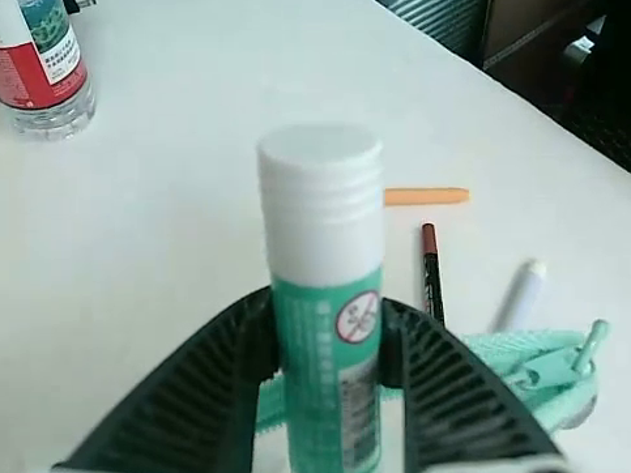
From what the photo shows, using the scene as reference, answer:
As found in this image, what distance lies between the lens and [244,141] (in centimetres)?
44.3

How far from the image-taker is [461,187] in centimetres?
42.6

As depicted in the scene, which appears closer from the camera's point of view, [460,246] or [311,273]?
[311,273]

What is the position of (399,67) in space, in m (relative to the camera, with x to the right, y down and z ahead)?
(0.071, -0.145, 0.496)

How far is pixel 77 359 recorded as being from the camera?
13.72 inches

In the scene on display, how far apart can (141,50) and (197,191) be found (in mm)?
157

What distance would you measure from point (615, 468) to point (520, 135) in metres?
0.25

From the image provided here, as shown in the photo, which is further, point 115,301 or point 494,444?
point 115,301

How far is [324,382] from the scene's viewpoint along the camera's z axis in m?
0.13

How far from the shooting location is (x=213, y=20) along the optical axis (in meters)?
0.52

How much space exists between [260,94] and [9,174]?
187mm

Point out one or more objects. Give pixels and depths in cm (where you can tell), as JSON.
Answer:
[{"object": "glue stick", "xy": [320, 233], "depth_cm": 11.1}, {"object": "brown pencil", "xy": [431, 272], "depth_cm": 38.2}, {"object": "clear water bottle", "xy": [24, 22]}, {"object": "white pen", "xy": [520, 294], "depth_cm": 37.6}, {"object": "orange pen", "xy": [425, 196], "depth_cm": 41.5}]

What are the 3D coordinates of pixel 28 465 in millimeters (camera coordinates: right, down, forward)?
(-146, 117, 317)

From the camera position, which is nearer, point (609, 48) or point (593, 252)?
point (593, 252)

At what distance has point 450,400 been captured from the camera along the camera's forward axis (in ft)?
0.33

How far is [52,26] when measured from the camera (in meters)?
0.39

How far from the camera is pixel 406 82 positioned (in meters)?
0.49

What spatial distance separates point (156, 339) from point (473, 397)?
0.29 metres
